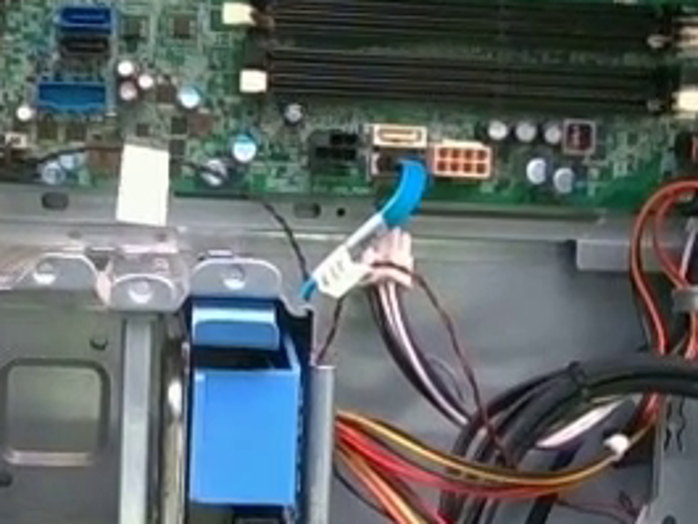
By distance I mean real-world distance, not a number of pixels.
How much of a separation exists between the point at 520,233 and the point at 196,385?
7.59 inches

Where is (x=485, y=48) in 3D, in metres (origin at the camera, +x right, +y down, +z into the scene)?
(0.044, -0.070, 0.348)

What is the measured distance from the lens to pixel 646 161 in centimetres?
36.5

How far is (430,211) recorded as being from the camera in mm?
365

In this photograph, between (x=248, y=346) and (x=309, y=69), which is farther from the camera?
(x=309, y=69)

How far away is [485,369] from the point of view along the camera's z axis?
14.63 inches

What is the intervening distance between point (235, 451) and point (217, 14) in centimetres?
17.5

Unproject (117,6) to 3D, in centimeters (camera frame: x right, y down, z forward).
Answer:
(-7.4, -8.2, 32.6)

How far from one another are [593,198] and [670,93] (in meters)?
0.042

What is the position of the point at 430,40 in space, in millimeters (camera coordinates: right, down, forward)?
(26, -72, 343)

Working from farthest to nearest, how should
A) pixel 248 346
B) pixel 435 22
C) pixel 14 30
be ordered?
pixel 435 22 > pixel 14 30 > pixel 248 346

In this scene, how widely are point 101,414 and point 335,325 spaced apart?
0.280ft

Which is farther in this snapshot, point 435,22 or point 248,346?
point 435,22

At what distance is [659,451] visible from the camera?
326 millimetres

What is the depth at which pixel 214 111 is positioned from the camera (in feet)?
1.095

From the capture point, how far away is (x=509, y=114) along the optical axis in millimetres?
352

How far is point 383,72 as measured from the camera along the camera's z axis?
34.0 centimetres

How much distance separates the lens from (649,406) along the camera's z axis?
336mm

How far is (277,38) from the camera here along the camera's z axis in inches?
13.10

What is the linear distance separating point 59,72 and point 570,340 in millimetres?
197

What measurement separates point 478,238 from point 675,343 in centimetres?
7.1

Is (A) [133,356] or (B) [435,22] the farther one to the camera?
(B) [435,22]

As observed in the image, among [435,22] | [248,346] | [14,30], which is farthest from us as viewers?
[435,22]
